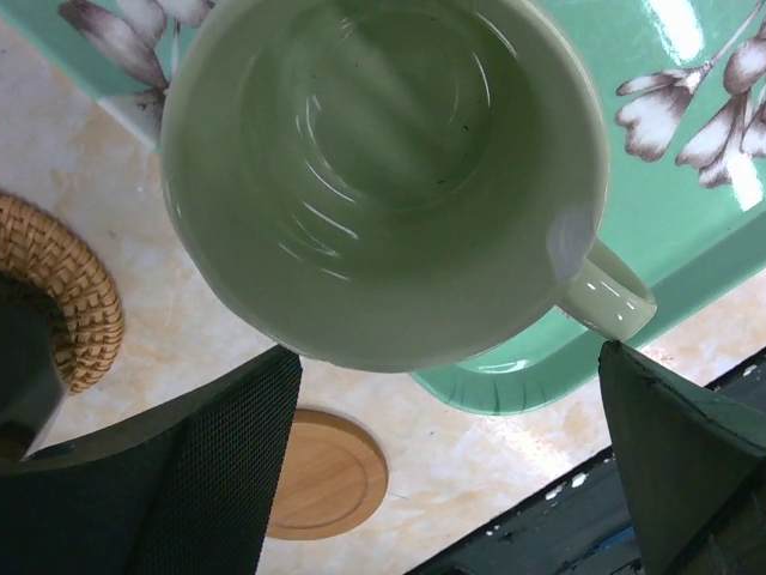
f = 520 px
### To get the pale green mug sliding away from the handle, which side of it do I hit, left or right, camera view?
right

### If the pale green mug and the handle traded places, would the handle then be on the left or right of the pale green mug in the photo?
left

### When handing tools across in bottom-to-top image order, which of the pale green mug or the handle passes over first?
the handle

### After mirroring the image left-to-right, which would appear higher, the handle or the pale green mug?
the pale green mug

